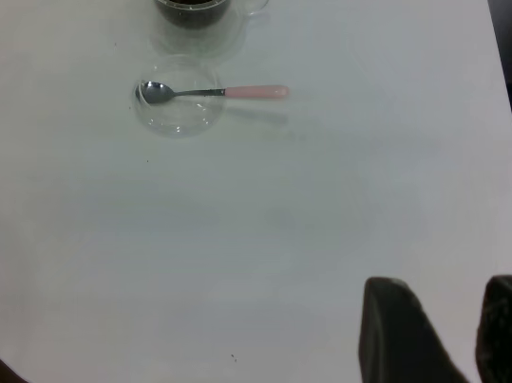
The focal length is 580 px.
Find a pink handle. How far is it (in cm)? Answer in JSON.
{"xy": [245, 91], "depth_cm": 55.2}
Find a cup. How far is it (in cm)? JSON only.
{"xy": [184, 15], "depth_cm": 54.1}
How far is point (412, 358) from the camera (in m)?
0.090
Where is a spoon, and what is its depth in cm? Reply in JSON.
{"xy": [157, 93], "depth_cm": 55.9}
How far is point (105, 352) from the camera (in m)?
0.448
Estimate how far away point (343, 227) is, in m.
0.496
